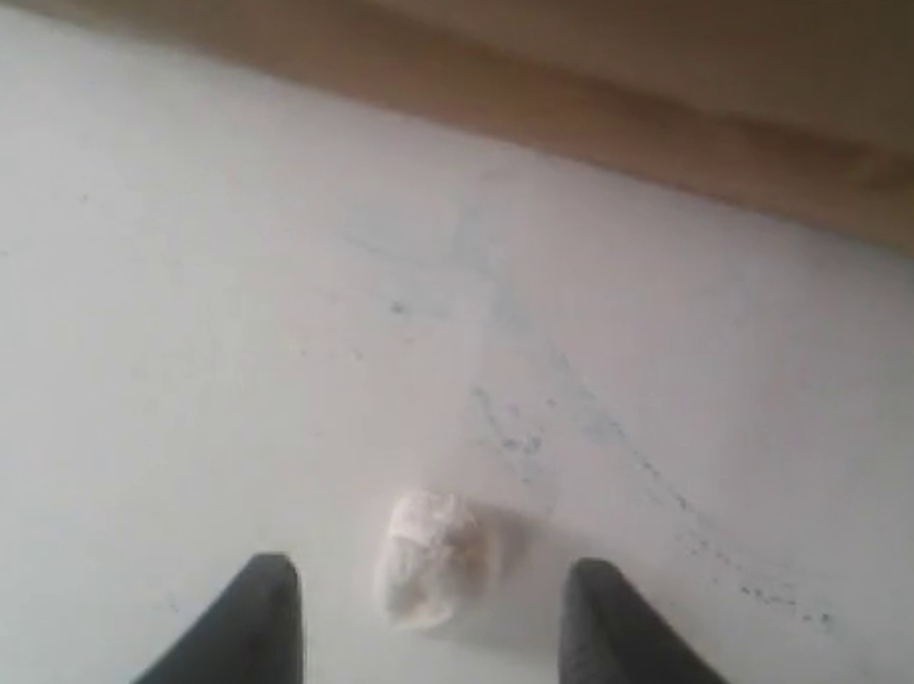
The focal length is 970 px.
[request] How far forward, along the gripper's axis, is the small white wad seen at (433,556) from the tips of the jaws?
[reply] 3.2 cm.
